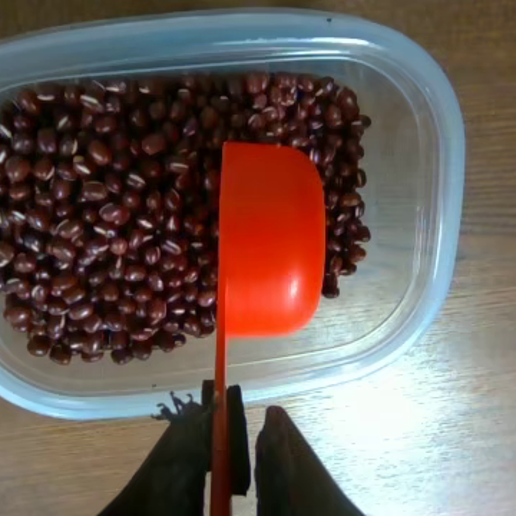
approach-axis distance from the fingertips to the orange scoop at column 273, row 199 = 55 mm
